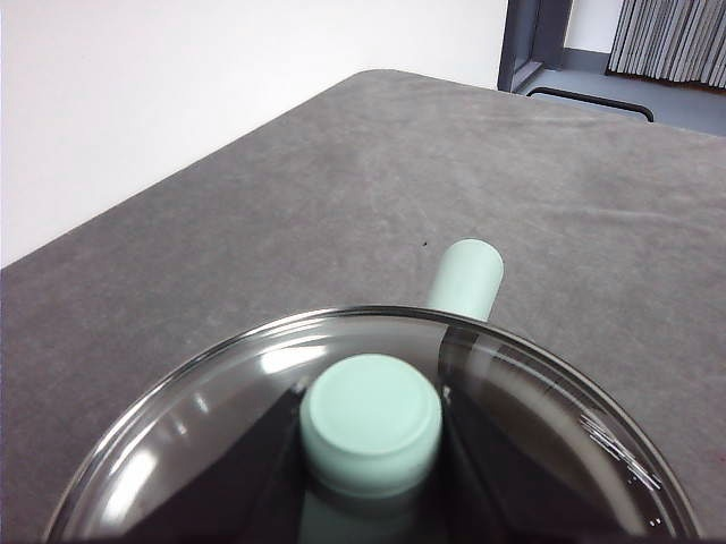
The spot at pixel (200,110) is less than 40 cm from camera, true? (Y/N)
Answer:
N
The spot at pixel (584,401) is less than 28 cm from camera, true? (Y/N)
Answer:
Y
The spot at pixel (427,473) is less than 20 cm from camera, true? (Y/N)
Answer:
Y
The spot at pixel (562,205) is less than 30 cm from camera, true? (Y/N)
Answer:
N
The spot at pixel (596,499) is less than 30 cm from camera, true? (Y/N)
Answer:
Y
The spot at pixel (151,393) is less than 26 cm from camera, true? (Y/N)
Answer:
Y
